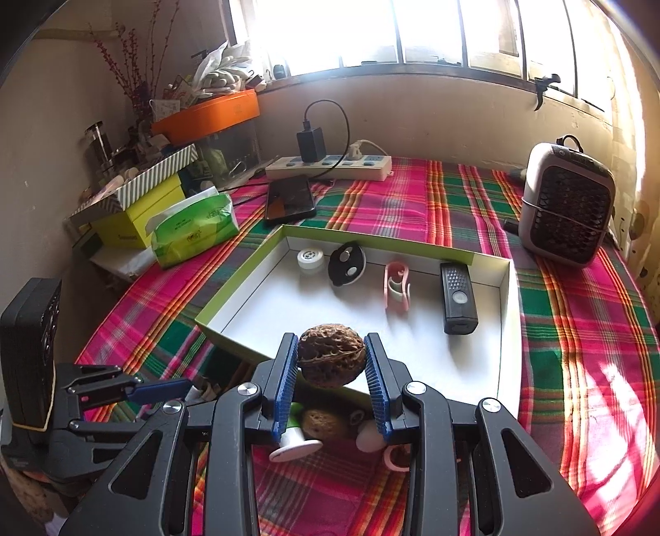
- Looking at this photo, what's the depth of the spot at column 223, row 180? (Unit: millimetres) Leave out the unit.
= 544
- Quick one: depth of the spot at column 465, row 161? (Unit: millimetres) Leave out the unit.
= 468
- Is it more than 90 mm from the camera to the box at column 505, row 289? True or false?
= true
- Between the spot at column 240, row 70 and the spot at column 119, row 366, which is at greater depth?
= spot at column 240, row 70
